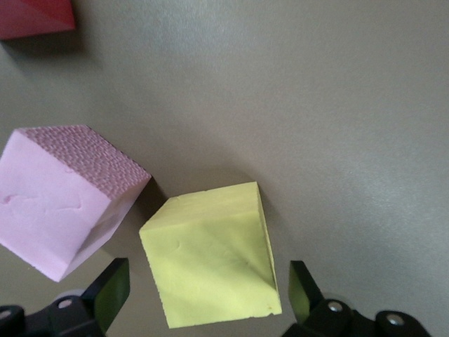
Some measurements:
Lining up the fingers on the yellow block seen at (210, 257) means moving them 0.002 m right and 0.021 m up.
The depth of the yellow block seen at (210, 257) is 0.139 m.
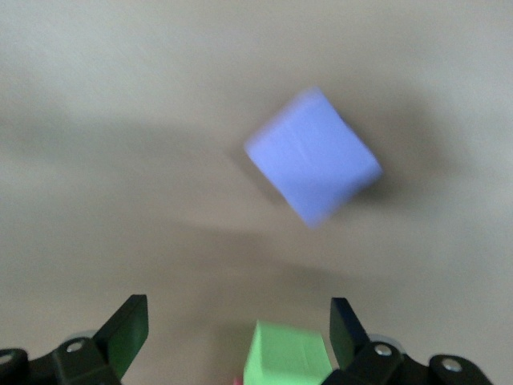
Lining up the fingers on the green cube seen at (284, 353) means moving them 0.031 m right and 0.068 m down.
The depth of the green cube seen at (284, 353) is 0.243 m.
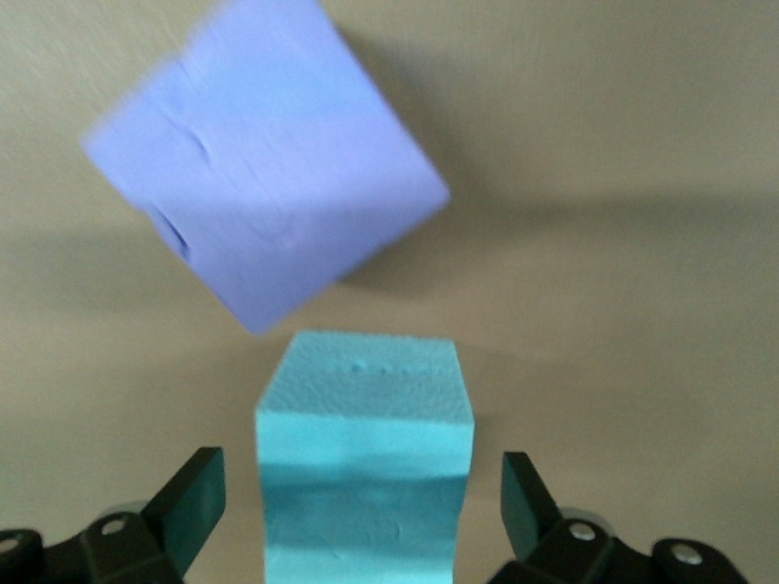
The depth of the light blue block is 0.122 m.
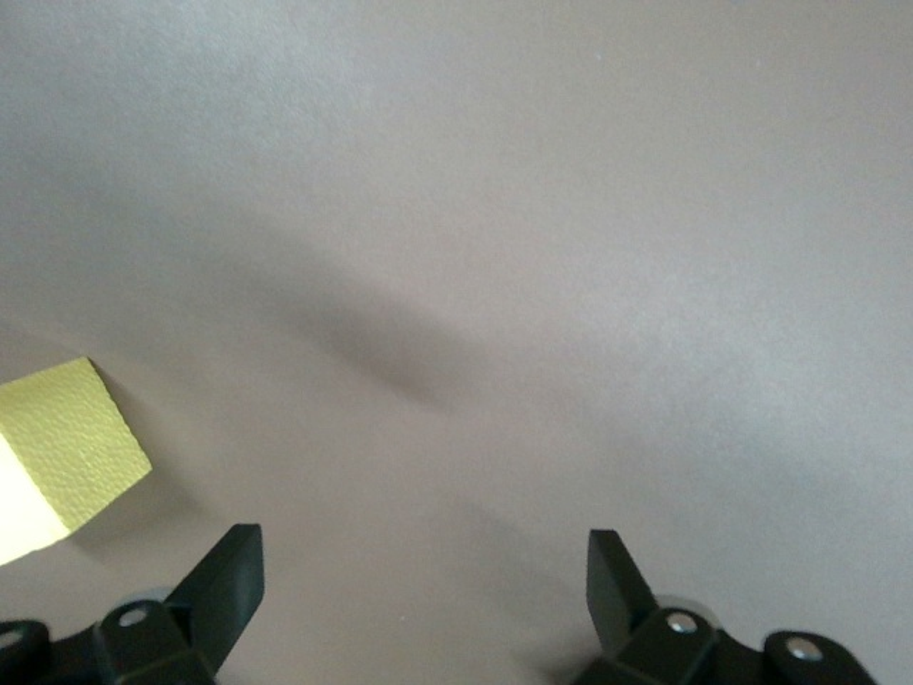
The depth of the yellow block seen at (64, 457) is 0.214 m.
